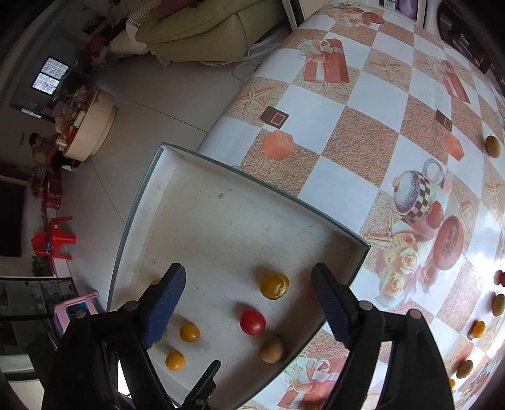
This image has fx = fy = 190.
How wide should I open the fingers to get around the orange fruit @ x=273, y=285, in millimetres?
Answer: Approximately 23 millimetres
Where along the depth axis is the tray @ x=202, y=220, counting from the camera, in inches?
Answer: Approximately 7.5 inches
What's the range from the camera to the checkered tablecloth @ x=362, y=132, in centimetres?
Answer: Approximately 15.0 centimetres
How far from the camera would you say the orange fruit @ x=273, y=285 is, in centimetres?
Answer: Approximately 14.5 centimetres
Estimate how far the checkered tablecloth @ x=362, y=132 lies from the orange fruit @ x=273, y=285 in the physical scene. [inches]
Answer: Approximately 6.3 inches
